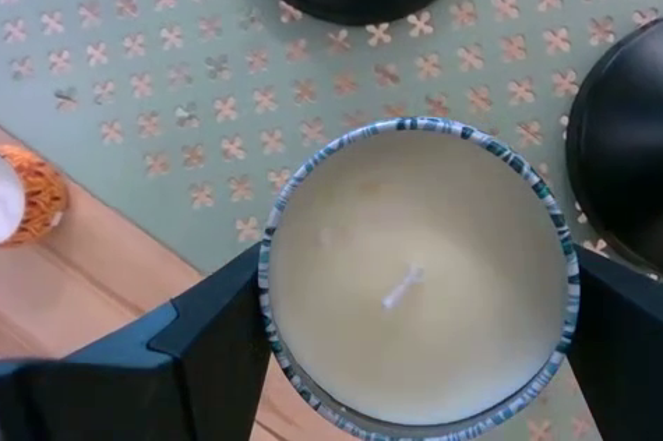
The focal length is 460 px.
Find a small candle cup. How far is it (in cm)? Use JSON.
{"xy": [345, 334], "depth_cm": 8.8}
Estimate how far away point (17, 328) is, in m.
0.30
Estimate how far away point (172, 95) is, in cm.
12.4
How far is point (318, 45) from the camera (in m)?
0.12
